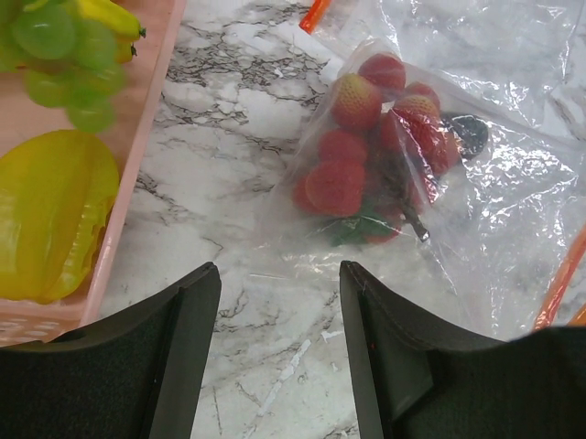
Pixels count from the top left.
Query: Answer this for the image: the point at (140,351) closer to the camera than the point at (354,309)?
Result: yep
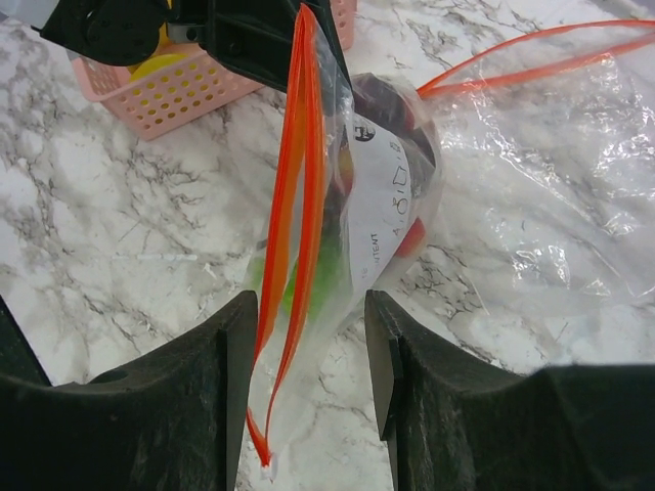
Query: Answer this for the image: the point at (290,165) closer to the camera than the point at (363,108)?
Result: yep
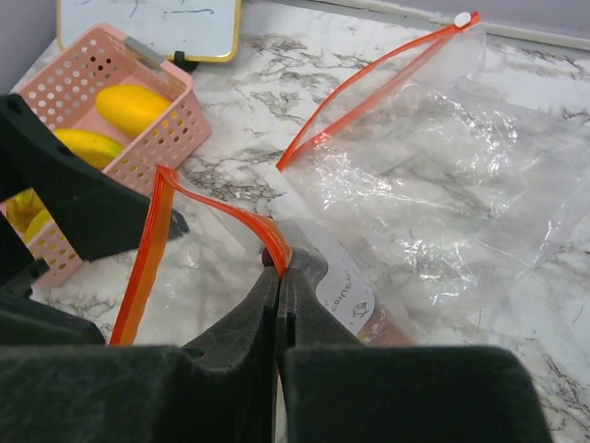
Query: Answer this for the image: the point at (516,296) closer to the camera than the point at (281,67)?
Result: yep
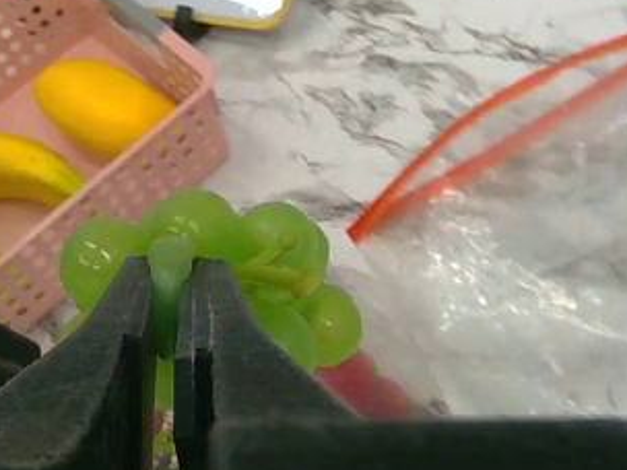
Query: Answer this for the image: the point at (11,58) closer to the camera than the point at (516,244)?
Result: nope
